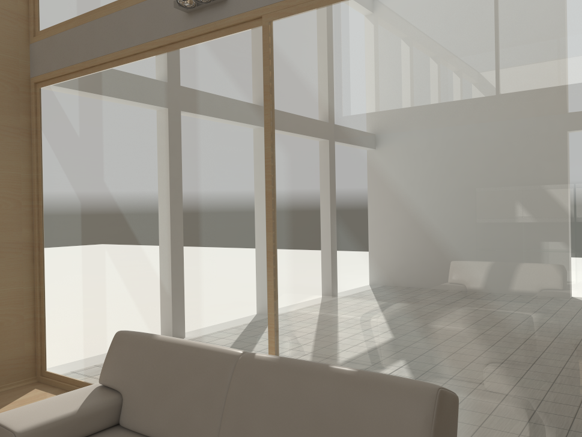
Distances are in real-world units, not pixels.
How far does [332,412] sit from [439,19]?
1.88m

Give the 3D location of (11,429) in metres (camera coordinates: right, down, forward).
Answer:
(-1.17, 0.88, 2.23)

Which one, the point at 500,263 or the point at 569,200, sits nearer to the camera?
the point at 569,200

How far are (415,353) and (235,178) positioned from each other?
1533 mm

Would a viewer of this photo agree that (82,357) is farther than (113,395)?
Yes

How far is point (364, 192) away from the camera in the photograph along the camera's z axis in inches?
112

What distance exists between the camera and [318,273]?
3.02 meters

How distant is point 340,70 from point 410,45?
1.35ft

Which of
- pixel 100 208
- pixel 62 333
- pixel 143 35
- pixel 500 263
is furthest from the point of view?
pixel 62 333

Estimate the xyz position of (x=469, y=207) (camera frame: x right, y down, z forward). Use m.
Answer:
(0.84, -0.05, 2.52)

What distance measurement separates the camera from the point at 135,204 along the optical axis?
397 centimetres

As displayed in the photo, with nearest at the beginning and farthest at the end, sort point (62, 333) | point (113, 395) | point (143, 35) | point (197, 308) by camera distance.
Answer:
point (113, 395) → point (197, 308) → point (143, 35) → point (62, 333)

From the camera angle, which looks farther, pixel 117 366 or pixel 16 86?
pixel 16 86

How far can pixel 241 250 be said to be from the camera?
11.1ft

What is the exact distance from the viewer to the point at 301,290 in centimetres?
309

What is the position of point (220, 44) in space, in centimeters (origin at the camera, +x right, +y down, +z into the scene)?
(-46, -113, 345)

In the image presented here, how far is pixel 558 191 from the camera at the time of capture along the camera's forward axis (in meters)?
2.30

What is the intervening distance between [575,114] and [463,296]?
0.94 meters

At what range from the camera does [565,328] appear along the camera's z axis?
2.30 metres

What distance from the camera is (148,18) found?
3.81m

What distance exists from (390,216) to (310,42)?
1.10 meters

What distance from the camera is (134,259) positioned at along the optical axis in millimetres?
3981

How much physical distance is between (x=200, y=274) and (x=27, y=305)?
81.7 inches
